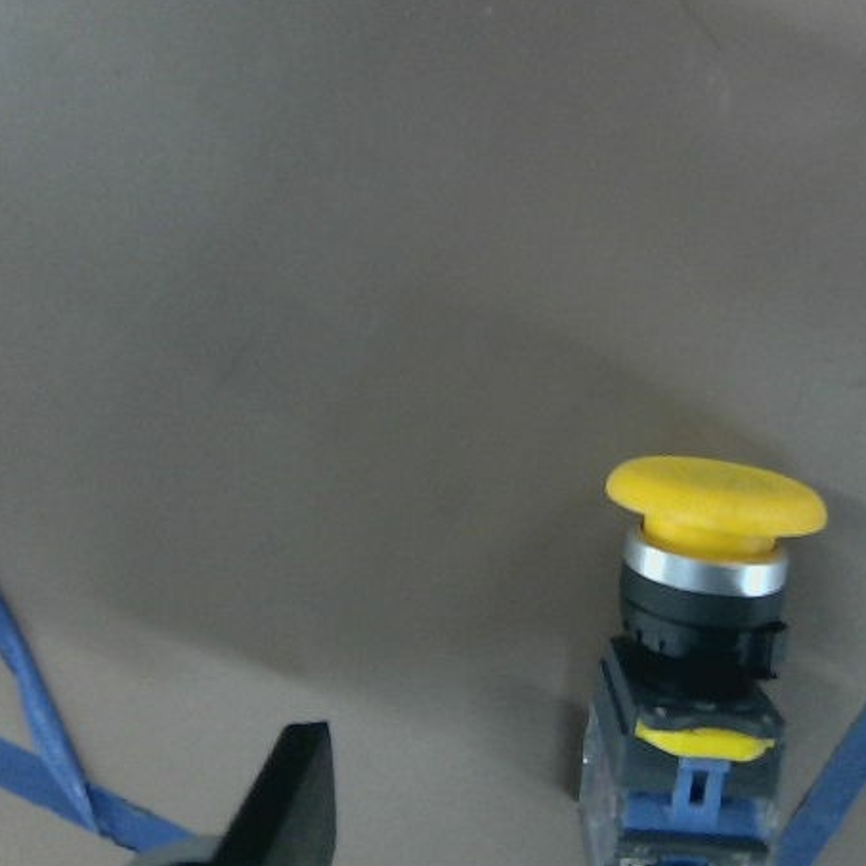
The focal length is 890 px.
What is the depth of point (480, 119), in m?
0.169
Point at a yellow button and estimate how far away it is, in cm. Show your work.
Pixel: (706, 511)
Opposite edges: (607, 493), (820, 528)
Size in the image = √((820 − 607)² + (528 − 493)²) = 216 px
Actual size ≈ 3.6 cm
Distance from the camera = focal length × actual size / size in the image = 890 × 3.6 / 216 = 14.8 cm
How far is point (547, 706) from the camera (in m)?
0.184
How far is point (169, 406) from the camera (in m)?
0.172
